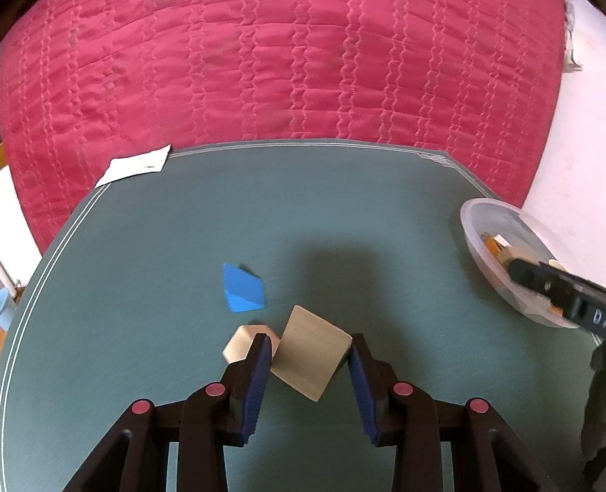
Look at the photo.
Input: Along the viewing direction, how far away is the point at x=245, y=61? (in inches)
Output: The depth is 15.7 inches.
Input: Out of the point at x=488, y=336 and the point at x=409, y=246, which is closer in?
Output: The point at x=488, y=336 is closer.
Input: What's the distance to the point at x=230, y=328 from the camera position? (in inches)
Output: Maybe 7.1 inches.
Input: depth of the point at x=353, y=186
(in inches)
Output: It's 14.0 inches away.
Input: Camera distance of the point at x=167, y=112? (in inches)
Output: I'd say 16.6 inches.
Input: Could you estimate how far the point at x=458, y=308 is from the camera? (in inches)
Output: Maybe 7.9 inches.
